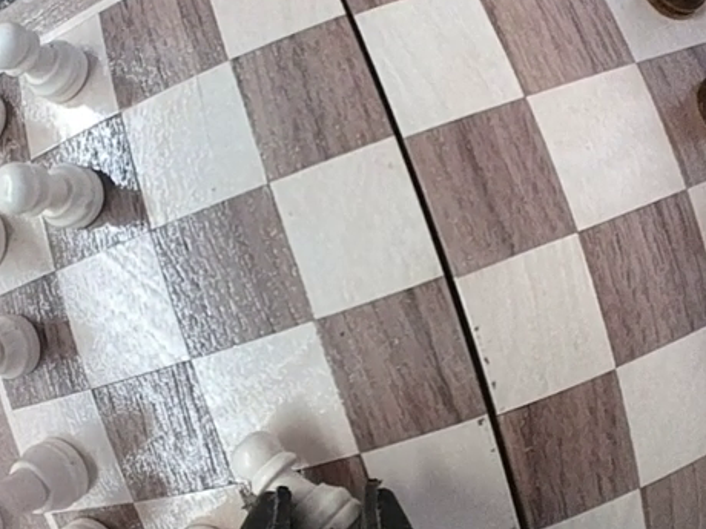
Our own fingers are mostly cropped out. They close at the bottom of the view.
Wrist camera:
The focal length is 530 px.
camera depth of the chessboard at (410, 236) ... 4.2 in
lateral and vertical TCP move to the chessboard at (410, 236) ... right by 0.7 in, up by 1.7 in
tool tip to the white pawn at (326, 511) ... 0.2 in
